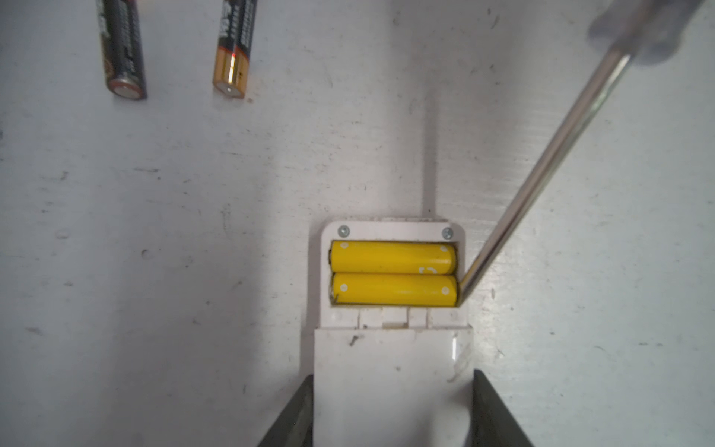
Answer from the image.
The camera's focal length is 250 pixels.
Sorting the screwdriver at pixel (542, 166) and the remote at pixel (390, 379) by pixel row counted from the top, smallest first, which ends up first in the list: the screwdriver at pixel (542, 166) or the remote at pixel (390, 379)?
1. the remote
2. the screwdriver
2
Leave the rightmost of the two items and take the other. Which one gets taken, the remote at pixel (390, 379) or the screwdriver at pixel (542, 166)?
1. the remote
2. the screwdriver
1
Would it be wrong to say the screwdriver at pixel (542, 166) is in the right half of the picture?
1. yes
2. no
2
